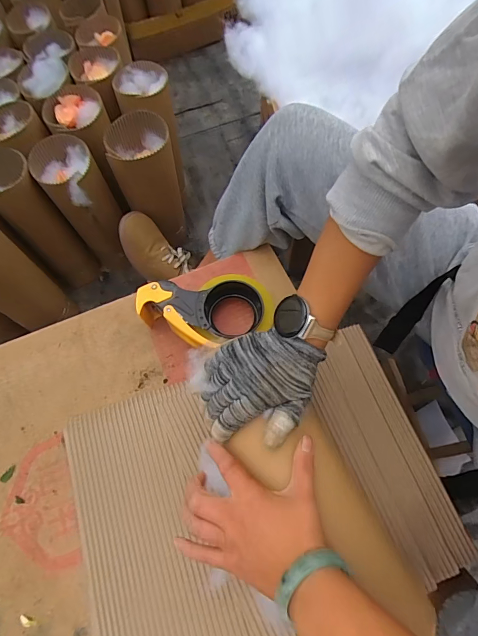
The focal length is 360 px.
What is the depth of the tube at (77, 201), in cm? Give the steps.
Edge pixels: (33, 147), (125, 264)
Actual span ≈ 28.0 cm
Span in the image = √((125 - 33)² + (264 - 147)²) = 149 px
Depth = focal length × actual span / span in the image = 360 × 28.0 / 149 = 67.7 cm
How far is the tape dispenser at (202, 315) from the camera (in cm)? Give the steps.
Edge pixels: (136, 313), (272, 301)
Actual span ≈ 17.7 cm
Span in the image = √((272 - 136)² + (313 - 301)²) = 137 px
Depth = focal length × actual span / span in the image = 360 × 17.7 / 137 = 46.5 cm
